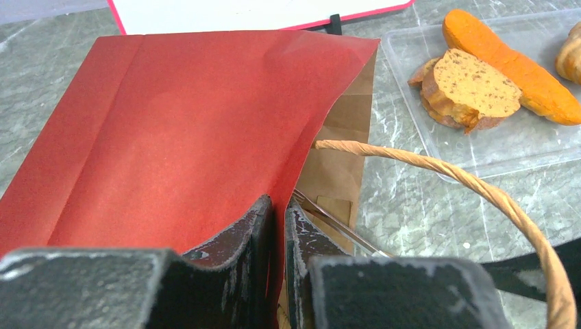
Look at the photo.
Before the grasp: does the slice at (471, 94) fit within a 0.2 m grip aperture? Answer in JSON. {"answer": true}
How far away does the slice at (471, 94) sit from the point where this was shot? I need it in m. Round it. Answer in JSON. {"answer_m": 0.36}
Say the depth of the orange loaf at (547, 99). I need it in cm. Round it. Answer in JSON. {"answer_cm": 38}
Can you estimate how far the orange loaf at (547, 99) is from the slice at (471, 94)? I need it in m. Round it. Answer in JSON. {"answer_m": 0.12}
